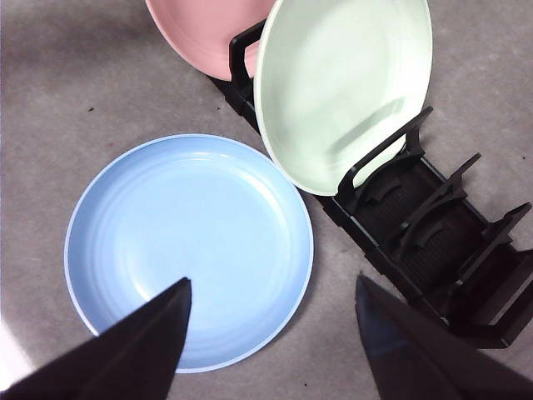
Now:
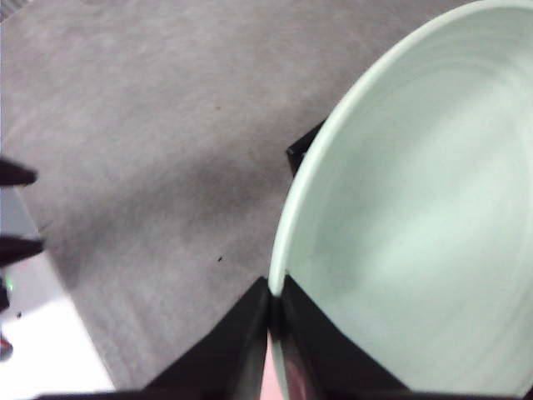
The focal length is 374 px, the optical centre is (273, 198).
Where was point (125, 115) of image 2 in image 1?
out of view
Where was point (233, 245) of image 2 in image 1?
[109, 97]
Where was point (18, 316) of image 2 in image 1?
out of view
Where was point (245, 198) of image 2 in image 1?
[124, 57]
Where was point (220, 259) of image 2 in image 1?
[93, 110]
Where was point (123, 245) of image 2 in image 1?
out of view
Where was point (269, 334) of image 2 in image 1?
on the gripper
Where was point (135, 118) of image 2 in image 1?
out of view
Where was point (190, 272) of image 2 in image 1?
[56, 120]
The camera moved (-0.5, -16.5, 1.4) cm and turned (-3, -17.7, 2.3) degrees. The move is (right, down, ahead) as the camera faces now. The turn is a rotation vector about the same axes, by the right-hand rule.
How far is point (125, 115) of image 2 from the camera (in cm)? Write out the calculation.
Same point in image 1: out of view, so can't triangulate
Depth by eye ~ 45.4 cm
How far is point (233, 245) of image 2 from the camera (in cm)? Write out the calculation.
Same point in image 1: (109, 97)
Lens distortion: small
Without the rotation = (109, 97) rotated by (3, 17.7, -2.3) degrees = (229, 89)
Parallax in y = 89 - 245 = -156 px
Pixels from centre = 89 - 198 = -109 px
Depth = (focal length * move down - pixels from centre * move ahead) / parallax = (374 * (-16.5) - (-109) * 1.4) / (-156) = (-6171 - (-152.6)) / (-156) = -6018.4 / (-156) = 38.6 cm
